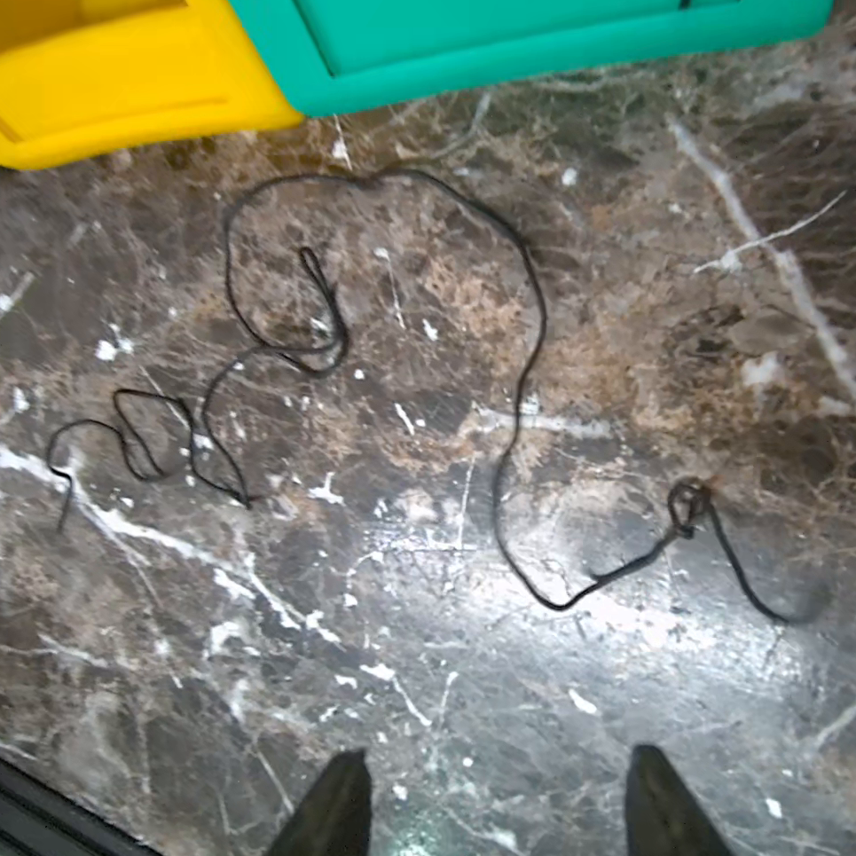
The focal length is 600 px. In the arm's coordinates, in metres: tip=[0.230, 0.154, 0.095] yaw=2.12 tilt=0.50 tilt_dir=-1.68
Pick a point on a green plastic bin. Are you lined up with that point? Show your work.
Green plastic bin: at (453, 0)
Spot straight below the gripper: (608, 579)
Offset right in the image ≈ -0.026 m
Offset up in the image ≈ 0.127 m
Image right, in the arm's axes = (cos(yaw), sin(yaw)) = (cos(2.12), sin(2.12)) = (-0.522, 0.853)
Image up, in the arm's axes = (-sin(yaw), cos(yaw)) = (-0.853, -0.522)
Move = offset right * image right + offset up * image up = -0.026 * (-0.522, 0.853) + 0.127 * (-0.853, -0.522) = (-0.095, -0.088) m
New position = tip + move = (0.230, 0.154) + (-0.095, -0.088) = (0.135, 0.066) m
Length of the move = sqrt((-0.095)^2 + (-0.088)^2) = 0.129 m
Lined up (within 0.02 m)? 0.129 >= 0.02, so no
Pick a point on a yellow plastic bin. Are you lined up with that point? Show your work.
Yellow plastic bin: at (128, 56)
Spot straight below the gripper: (608, 579)
Offset right in the image ≈ -0.119 m
Offset up in the image ≈ 0.131 m
Image right, in the arm's axes = (cos(yaw), sin(yaw)) = (cos(2.12), sin(2.12)) = (-0.522, 0.853)
Image up, in the arm's axes = (-sin(yaw), cos(yaw)) = (-0.853, -0.522)
Move = offset right * image right + offset up * image up = -0.119 * (-0.522, 0.853) + 0.131 * (-0.853, -0.522) = (-0.050, -0.170) m
New position = tip + move = (0.230, 0.154) + (-0.050, -0.170) = (0.180, -0.016) m
Length of the move = sqrt((-0.050)^2 + (-0.170)^2) = 0.177 m
Lined up (within 0.02 m)? 0.177 >= 0.02, so no
